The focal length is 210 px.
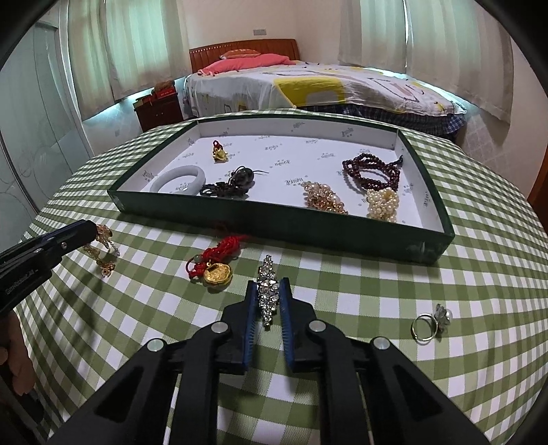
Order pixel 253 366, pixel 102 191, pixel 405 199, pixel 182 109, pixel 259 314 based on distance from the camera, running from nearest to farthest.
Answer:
1. pixel 253 366
2. pixel 259 314
3. pixel 405 199
4. pixel 102 191
5. pixel 182 109

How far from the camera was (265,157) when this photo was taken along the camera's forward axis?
25.0cm

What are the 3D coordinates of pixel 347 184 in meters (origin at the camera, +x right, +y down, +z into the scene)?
(0.082, -0.052, 0.198)

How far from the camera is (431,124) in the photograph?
0.712 metres

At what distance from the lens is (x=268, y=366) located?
0.099m

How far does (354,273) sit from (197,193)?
0.170m

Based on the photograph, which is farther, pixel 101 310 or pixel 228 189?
pixel 228 189

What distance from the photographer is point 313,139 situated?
279 mm

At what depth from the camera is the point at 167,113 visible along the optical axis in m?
1.666

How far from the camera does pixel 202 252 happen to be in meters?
0.159

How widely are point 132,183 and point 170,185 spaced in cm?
5.4

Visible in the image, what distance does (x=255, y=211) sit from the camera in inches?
5.54

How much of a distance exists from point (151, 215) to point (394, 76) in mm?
1952

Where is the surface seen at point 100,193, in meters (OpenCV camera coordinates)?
(-0.274, -0.069, 0.262)

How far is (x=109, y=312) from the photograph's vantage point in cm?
12.5

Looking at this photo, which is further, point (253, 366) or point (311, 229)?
point (311, 229)

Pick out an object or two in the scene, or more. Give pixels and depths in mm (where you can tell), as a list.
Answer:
- pale bangle [178,180]
- rhinestone brooch [268,291]: 125 mm
- green tray [274,223]: 144 mm
- ring [428,323]
- checked tablecloth [343,308]: 118 mm

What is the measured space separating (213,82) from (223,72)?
87.0cm
